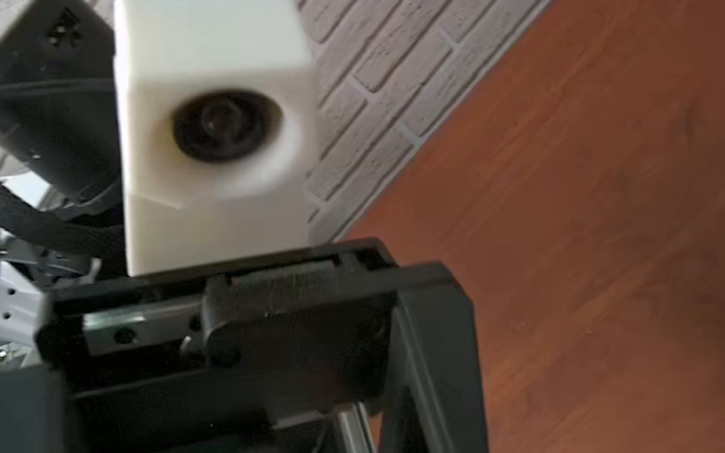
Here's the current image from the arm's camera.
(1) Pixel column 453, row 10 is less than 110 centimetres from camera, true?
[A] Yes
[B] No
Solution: A
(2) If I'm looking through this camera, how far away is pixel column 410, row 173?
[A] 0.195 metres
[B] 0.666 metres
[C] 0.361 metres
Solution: B
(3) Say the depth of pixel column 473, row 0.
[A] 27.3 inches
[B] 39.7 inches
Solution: A
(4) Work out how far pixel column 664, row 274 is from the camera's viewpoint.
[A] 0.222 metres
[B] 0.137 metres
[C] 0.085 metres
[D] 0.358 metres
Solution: D
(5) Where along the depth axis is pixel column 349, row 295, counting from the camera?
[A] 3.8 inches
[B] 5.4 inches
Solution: B
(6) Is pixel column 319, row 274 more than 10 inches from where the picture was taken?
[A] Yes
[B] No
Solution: B
